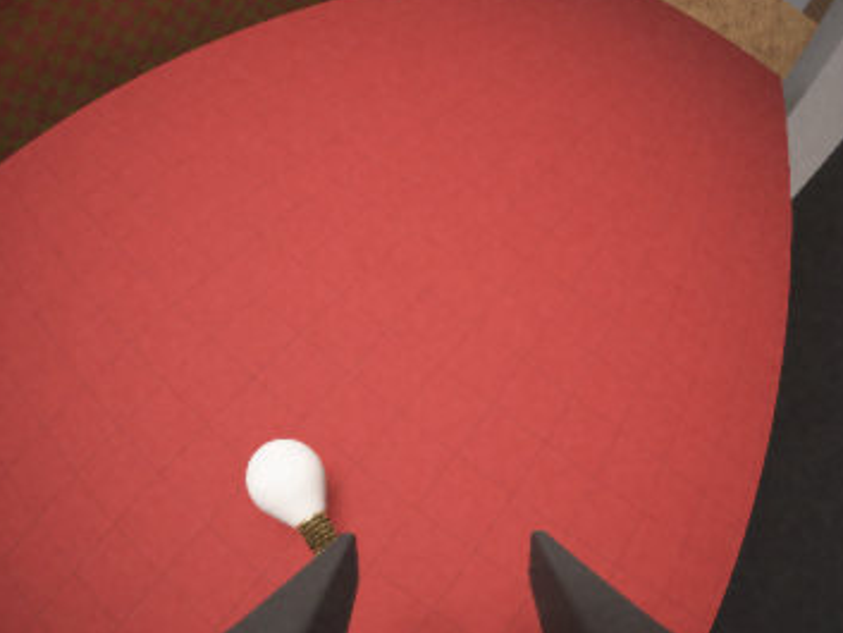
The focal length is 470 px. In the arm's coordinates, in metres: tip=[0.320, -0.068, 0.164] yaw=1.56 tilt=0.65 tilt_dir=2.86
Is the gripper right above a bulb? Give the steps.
Bulb: at (292, 490)
Where the gripper would land, going straight down: (397, 572)
Error right in the image: about -0.049 m
Error up in the image: about 0.030 m
Image right, in the arm's axes = (cos(yaw), sin(yaw)) = (cos(1.56), sin(1.56)) = (0.011, 1.000)
Image up, in the arm's axes = (-sin(yaw), cos(yaw)) = (-1.000, 0.011)
Move = error right * image right + error up * image up = -0.049 * (0.011, 1.000) + 0.030 * (-1.000, 0.011) = (-0.031, -0.049) m
Target = tip + move = (0.320, -0.068) + (-0.031, -0.049) = (0.289, -0.117) m
Length of the move = sqrt((-0.031)^2 + (-0.049)^2) = 0.058 m
Lined up (within 0.02 m)? 0.058 >= 0.02, so no
